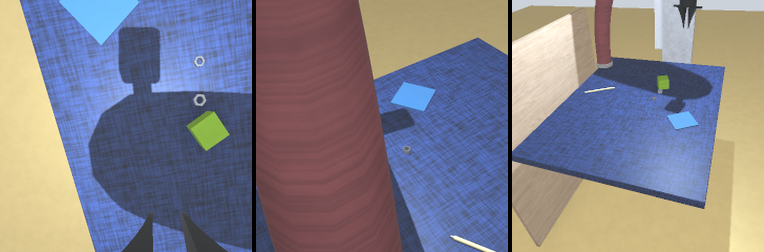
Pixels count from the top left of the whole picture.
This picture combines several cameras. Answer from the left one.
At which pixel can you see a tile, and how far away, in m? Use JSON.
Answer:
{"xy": [99, 1], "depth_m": 0.376}

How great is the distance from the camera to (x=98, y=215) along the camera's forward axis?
42.0cm

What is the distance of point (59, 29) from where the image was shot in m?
0.392

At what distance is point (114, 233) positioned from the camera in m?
0.420

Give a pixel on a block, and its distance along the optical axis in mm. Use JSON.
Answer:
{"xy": [207, 129], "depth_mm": 331}

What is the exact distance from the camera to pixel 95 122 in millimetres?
401

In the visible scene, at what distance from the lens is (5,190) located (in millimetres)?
1224

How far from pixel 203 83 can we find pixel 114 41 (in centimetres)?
16.8

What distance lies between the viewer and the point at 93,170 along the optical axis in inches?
16.17

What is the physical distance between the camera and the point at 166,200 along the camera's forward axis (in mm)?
399

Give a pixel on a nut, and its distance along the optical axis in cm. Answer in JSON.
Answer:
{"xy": [203, 99], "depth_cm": 36.2}

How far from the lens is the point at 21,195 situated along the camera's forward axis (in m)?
1.216

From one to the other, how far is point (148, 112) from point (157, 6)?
17.2 centimetres

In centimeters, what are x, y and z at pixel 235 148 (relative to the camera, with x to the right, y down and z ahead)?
(20.5, 4.2, 37.2)

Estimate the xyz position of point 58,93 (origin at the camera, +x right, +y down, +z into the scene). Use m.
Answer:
(-0.115, -0.054, 0.404)
